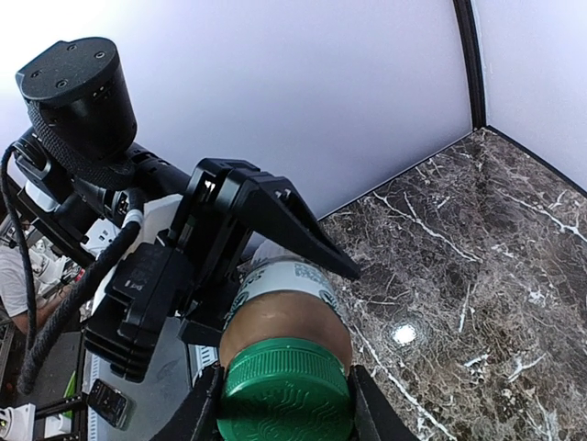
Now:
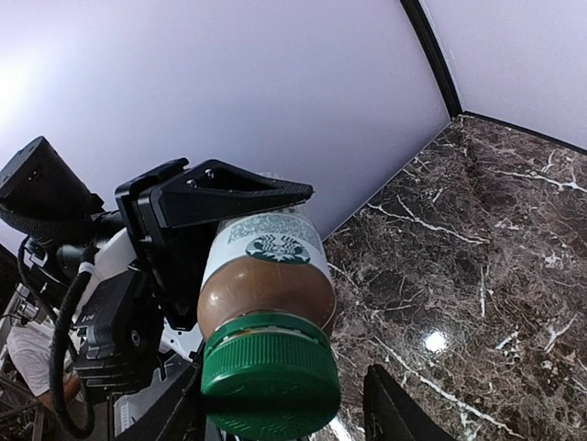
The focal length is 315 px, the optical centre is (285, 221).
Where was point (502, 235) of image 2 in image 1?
[495, 259]
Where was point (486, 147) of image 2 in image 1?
[501, 168]
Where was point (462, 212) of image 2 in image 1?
[463, 226]
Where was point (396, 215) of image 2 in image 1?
[399, 211]
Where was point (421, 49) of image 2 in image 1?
[462, 54]
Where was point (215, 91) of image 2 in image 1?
[248, 51]
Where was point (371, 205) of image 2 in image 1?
[376, 194]
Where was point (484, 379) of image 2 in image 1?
[447, 391]
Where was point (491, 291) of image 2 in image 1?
[472, 310]
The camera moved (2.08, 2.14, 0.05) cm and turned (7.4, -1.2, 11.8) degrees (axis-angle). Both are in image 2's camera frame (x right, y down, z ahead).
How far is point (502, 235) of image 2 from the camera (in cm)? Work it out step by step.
Match in image 1: (495, 259)
Lens distortion: too large to triangulate
Depth by eye ≈ 43.4 cm
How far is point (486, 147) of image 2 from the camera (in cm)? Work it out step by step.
Match in image 1: (501, 168)
Lens distortion: too large to triangulate
Depth by eye ≈ 56.3 cm
